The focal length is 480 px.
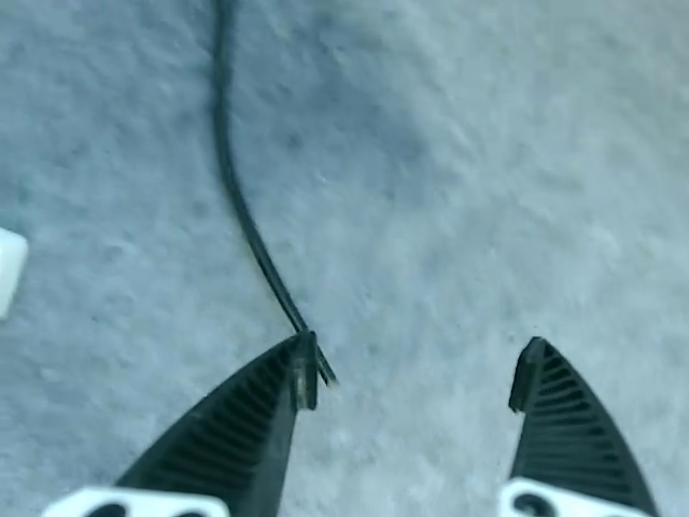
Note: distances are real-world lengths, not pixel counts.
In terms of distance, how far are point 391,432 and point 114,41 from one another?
0.542 ft

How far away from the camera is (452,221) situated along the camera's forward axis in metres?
0.175

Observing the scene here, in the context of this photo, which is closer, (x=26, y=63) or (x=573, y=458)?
(x=573, y=458)

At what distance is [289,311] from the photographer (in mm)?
173

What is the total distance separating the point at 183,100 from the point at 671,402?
0.705ft

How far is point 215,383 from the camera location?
174 millimetres

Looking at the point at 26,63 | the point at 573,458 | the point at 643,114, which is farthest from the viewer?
the point at 643,114

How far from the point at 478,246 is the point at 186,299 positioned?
0.106m

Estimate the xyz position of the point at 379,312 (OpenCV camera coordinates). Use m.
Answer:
(0.008, 0.020, 0.176)

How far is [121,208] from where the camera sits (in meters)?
0.164

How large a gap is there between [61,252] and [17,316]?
2.7 centimetres

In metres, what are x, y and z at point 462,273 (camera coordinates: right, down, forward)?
(0.039, 0.005, 0.177)

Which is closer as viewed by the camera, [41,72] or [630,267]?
[41,72]

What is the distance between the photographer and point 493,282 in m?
0.179

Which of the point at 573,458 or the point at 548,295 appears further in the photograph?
the point at 548,295

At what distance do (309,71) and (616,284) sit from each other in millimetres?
137

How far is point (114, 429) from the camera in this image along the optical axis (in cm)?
17.3

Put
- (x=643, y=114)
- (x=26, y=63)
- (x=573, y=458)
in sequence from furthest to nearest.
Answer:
(x=643, y=114) > (x=26, y=63) > (x=573, y=458)

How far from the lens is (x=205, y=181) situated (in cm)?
16.5

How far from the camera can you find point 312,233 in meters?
0.171

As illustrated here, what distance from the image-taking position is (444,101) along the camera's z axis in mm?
170

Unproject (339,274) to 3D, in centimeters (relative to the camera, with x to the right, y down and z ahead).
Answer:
(-0.6, 0.5, 17.3)

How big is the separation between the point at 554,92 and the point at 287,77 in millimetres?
94
